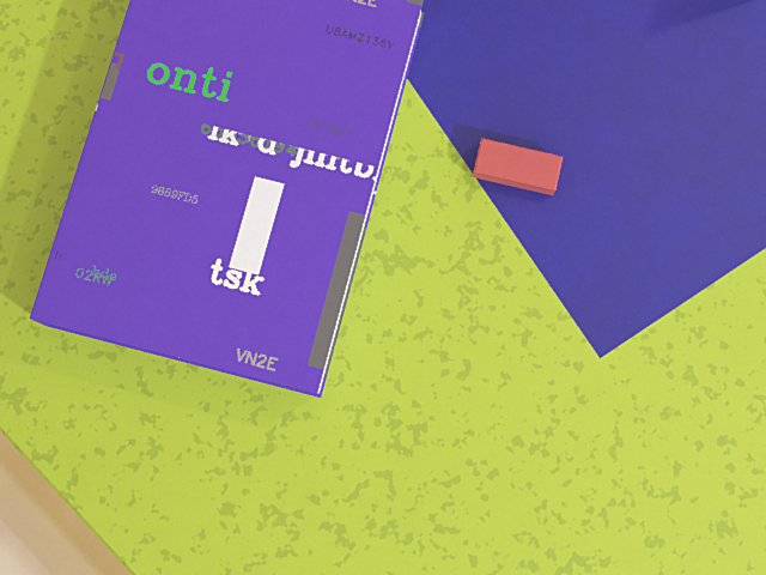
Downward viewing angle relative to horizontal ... 80°
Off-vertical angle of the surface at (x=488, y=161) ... 90°
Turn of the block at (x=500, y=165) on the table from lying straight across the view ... 13°
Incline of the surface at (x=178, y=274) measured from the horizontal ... 0°
